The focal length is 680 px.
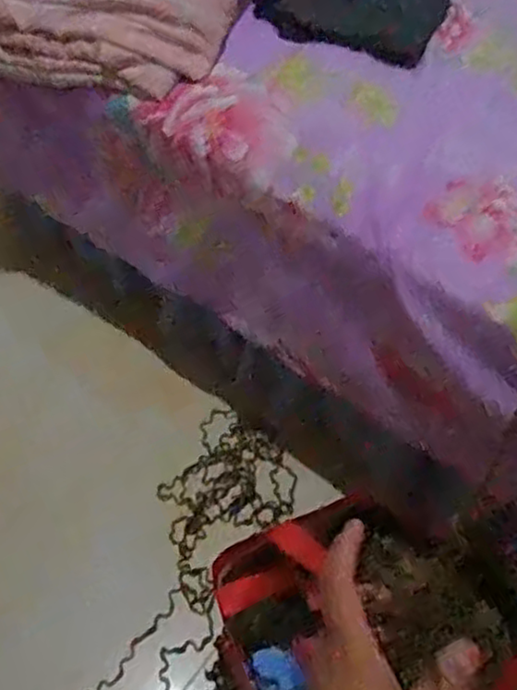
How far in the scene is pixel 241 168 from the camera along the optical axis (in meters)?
0.655

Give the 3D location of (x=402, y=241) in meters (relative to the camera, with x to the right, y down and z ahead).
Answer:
(0.130, -0.094, 0.614)

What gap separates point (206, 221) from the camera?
74.1 centimetres

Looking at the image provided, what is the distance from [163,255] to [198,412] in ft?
0.760

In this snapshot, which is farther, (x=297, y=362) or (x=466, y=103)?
(x=297, y=362)

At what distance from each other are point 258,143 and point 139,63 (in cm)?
15.7

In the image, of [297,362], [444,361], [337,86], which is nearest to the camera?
[444,361]

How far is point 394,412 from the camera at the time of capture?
71.3cm

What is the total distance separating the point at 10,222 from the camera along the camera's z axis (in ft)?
3.430

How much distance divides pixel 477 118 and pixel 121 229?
17.54 inches

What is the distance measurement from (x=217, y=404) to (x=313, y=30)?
494mm

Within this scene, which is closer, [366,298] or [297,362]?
[366,298]

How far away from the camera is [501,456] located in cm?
63.6

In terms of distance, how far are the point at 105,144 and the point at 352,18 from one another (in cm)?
31.0

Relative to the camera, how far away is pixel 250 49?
729mm

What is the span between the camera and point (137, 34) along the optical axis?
67.2 centimetres

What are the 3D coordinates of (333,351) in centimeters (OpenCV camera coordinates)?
(7.9, 0.5, 73.2)

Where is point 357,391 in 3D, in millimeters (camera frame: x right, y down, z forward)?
(104, 47, 738)

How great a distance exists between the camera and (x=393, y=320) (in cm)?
64.1

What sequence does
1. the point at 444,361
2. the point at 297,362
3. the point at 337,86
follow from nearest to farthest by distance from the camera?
1. the point at 444,361
2. the point at 337,86
3. the point at 297,362

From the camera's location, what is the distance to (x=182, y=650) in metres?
0.766

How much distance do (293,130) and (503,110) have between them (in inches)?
8.39

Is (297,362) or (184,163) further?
(297,362)
